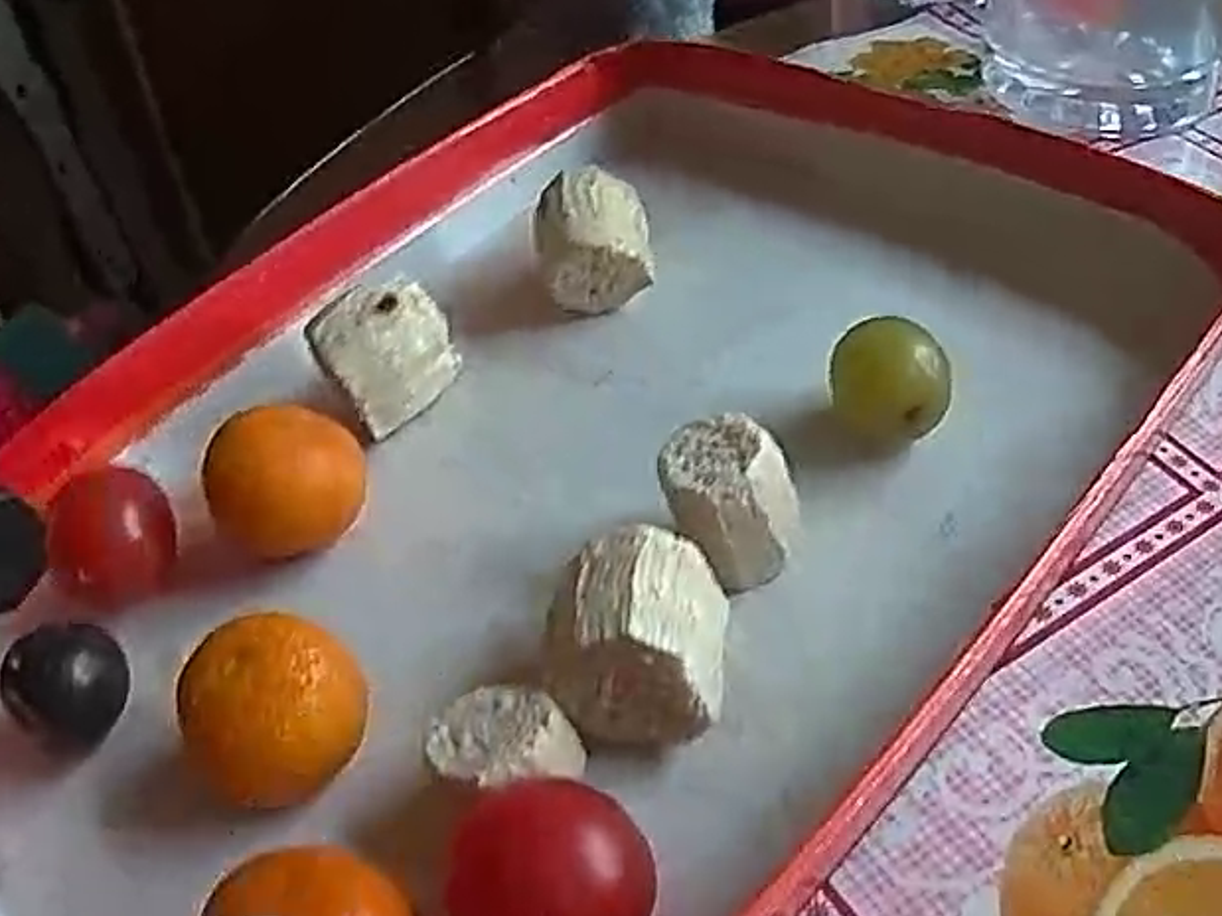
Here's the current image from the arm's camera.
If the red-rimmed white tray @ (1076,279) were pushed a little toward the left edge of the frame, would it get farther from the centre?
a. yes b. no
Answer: b
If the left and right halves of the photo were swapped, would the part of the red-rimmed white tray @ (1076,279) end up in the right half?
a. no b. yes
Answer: a
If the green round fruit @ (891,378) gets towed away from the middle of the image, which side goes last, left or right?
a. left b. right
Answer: a
